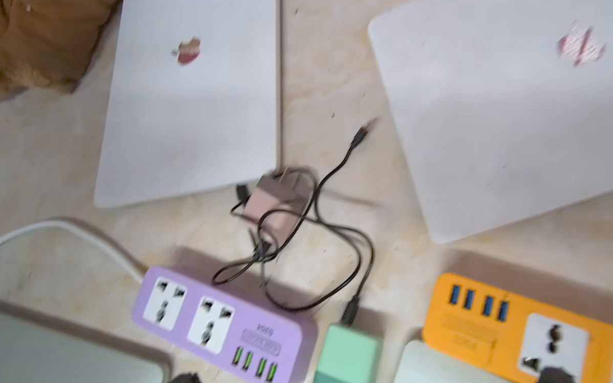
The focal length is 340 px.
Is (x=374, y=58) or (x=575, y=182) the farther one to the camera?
(x=374, y=58)

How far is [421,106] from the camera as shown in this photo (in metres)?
0.28

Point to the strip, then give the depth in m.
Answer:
(223,324), 0.282 m

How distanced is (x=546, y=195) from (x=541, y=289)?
2.51 inches

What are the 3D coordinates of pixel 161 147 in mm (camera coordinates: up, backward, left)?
(42, -390, 145)

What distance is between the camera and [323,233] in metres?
0.30

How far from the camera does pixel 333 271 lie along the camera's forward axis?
0.29m

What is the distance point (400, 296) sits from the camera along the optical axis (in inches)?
10.23

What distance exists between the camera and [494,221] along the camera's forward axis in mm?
234

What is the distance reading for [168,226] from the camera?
37.3 centimetres

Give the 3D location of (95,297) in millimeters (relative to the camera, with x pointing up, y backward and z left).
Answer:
(-101, -385, 208)

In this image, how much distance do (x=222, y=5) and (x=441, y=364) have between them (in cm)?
40.5

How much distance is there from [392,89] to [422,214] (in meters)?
0.11

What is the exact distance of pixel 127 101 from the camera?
431 millimetres

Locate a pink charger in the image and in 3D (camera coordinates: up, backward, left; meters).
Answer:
(274, 202), at (-0.009, -0.299, 0.024)

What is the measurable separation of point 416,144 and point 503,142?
6.7cm

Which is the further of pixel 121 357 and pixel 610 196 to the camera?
pixel 121 357

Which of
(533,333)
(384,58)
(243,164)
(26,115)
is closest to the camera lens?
(533,333)

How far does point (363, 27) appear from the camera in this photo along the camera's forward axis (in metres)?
0.35
